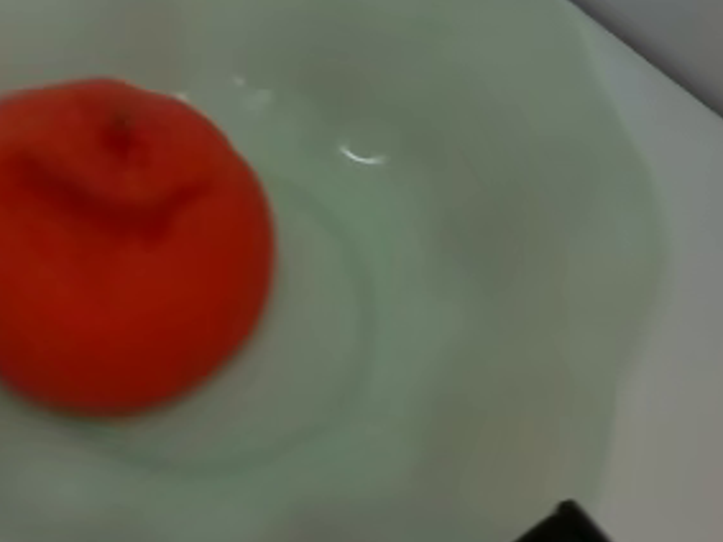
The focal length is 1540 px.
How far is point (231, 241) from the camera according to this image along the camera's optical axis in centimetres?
35.9

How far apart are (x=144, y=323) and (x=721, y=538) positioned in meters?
0.15

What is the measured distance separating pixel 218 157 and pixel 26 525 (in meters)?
0.10

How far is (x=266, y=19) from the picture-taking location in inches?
16.42

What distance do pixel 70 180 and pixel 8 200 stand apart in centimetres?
1.9

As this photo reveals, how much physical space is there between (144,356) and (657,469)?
134 mm

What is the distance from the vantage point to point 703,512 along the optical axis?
0.39 metres

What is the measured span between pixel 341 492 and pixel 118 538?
0.05 m

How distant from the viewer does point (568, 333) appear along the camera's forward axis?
0.40 meters

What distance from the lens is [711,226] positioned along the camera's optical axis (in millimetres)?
432

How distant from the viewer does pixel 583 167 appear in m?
0.39

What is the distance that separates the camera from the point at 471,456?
0.38 m

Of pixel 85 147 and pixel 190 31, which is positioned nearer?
pixel 85 147

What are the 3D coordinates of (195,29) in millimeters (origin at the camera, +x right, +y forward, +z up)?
(-45, 419, 66)

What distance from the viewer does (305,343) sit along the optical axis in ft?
1.30

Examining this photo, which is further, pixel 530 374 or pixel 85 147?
pixel 530 374

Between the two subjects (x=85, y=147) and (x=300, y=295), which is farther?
(x=300, y=295)

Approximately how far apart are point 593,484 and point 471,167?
0.291 ft

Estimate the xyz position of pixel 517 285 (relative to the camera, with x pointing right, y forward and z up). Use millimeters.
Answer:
(40, 400, -4)

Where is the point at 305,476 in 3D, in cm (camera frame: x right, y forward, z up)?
(-1.4, 37.8, -5.0)

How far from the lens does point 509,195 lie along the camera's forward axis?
1.320 feet
